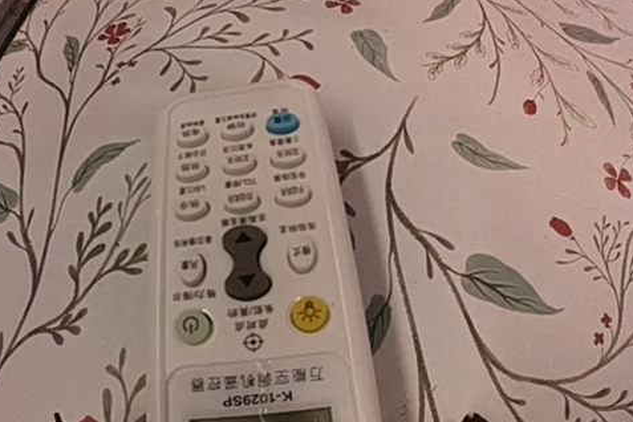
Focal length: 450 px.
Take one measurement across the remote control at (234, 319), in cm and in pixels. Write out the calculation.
Actual size: about 4.5 cm
Edges: (156, 327), (362, 307)
Size in the image = sqrt((362 - 156)^2 + (327 - 307)^2) = 207 px
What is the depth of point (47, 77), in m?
0.182
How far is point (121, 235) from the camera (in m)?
0.136
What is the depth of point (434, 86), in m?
0.151
